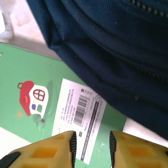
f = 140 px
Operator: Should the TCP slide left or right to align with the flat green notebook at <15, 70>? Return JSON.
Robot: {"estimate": "left"}
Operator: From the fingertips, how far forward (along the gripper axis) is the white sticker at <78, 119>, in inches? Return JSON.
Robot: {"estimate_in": 0.8}
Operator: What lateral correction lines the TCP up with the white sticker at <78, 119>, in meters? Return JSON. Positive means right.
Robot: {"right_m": -0.012}
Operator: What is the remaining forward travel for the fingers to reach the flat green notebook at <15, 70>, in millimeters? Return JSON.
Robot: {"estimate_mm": 56}
